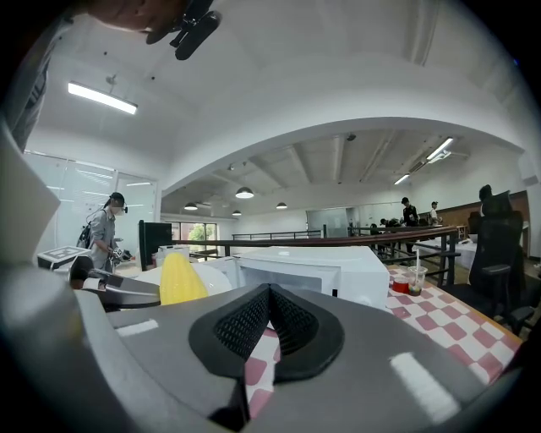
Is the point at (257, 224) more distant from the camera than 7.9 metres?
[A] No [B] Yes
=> [A]
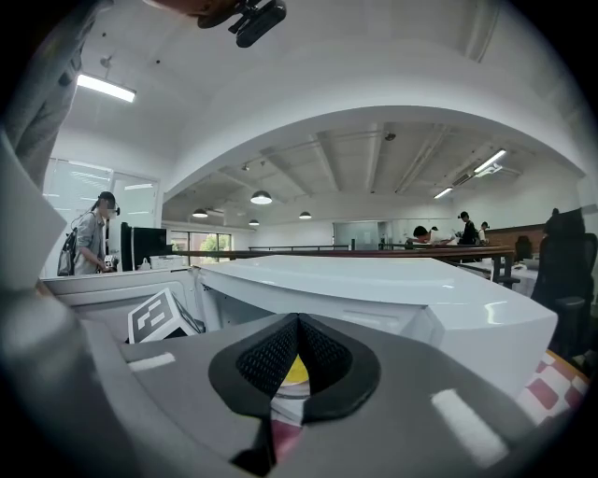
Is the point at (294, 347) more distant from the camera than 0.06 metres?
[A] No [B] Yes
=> [B]
